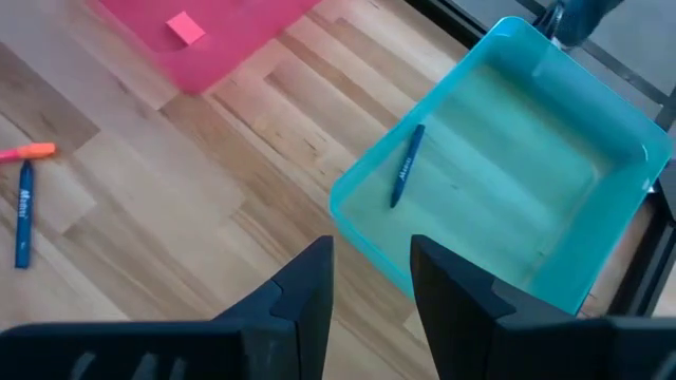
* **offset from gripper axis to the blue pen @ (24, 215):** 0.265 meters to the left; 0.057 meters down.
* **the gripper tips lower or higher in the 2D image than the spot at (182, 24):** Lower.
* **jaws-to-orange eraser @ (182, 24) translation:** 0.171 meters to the left; 0.091 meters up; 0.272 meters forward.
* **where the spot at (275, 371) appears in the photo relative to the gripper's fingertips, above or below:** Below.
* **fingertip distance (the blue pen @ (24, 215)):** 0.308 meters.
